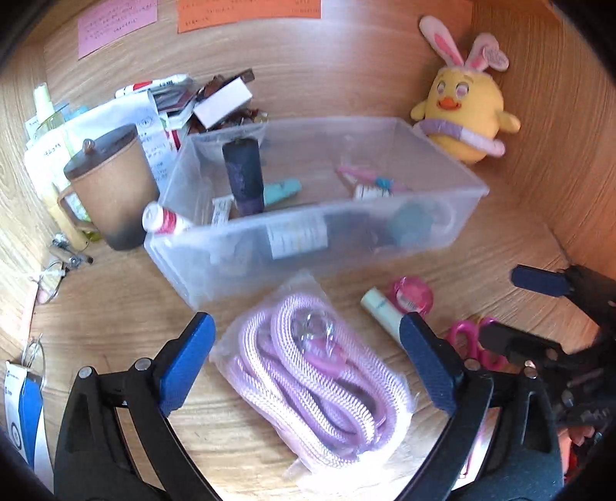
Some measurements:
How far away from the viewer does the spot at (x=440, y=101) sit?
28.7 centimeters.

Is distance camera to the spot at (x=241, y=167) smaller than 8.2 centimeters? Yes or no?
No.

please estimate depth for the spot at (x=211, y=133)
21.3 centimeters.

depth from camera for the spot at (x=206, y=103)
23.2 centimeters.

